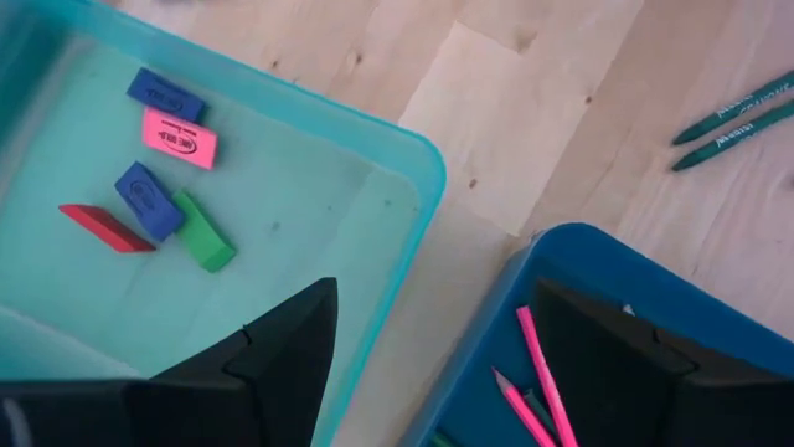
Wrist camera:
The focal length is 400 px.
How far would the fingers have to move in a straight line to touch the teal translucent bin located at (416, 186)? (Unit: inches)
Something like 5.2 inches.
